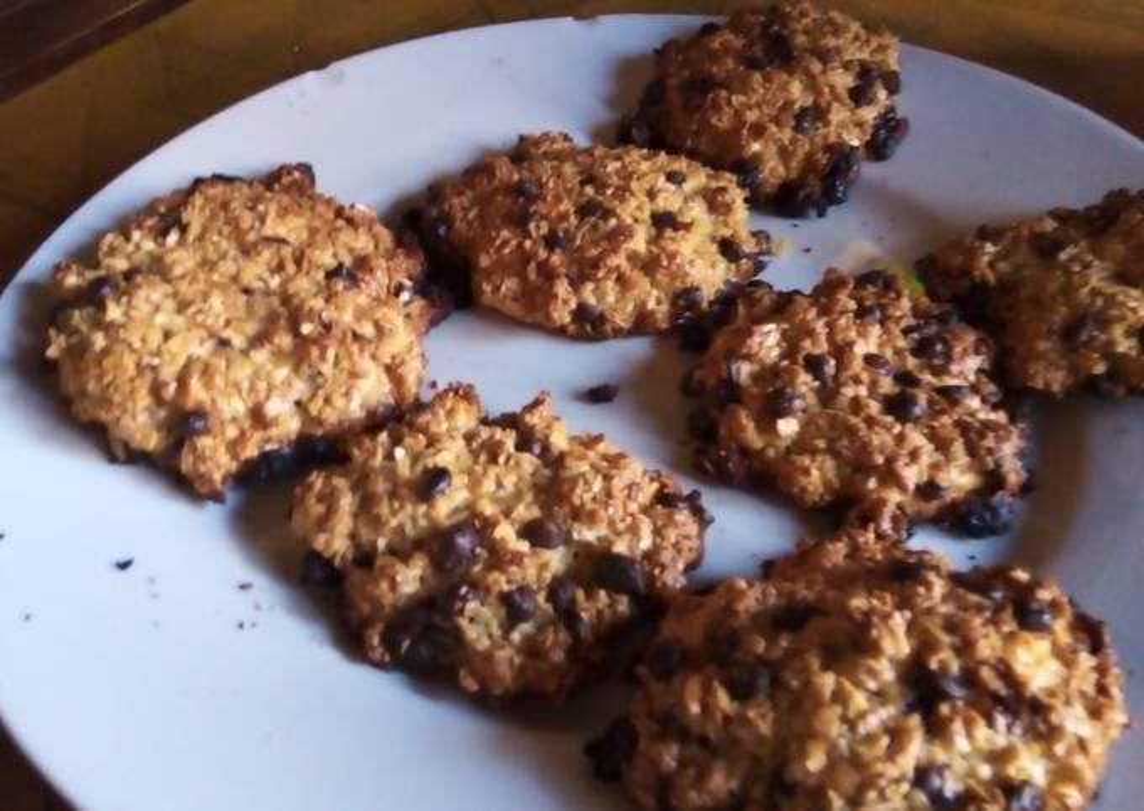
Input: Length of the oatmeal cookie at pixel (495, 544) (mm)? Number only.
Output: 70
